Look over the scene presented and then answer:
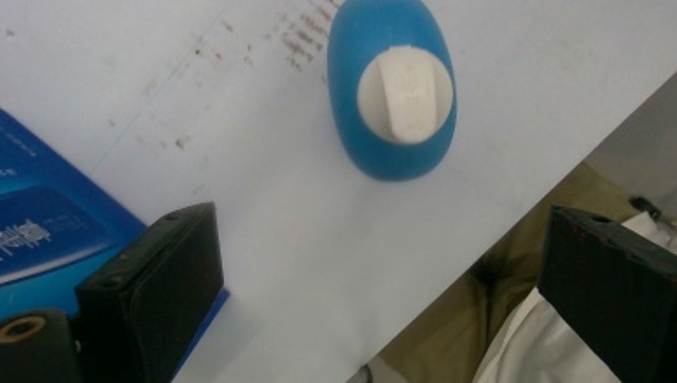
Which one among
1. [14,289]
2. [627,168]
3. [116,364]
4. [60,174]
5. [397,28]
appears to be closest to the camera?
[116,364]

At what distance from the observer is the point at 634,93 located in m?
0.31

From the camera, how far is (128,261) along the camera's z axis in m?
0.07

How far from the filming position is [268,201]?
0.32m

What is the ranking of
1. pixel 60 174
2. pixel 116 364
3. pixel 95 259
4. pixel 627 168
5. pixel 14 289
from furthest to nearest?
pixel 627 168, pixel 60 174, pixel 95 259, pixel 14 289, pixel 116 364

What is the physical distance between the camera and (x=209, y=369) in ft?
1.15

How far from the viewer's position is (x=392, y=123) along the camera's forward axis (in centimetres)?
12.5

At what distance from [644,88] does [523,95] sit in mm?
100

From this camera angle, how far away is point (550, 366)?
1.198 ft

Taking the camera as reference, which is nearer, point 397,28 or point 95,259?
point 397,28

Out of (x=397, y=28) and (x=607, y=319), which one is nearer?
(x=607, y=319)

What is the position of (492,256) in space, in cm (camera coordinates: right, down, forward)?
(19.0, 8.0, 46.5)

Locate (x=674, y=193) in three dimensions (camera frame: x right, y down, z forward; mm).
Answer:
(910, 5, 1015)

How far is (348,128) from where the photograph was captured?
15.3 centimetres

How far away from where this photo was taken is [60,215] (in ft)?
0.84

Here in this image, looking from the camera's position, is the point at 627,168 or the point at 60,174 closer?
the point at 60,174

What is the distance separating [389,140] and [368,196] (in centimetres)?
18.9

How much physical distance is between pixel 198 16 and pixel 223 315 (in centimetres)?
25.2

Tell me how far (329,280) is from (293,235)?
5.3 centimetres

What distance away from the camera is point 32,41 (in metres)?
0.30

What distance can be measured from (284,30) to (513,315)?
36.2cm

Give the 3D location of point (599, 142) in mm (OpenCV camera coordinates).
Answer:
(220, -41, 317)

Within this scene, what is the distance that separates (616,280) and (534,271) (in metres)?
0.42
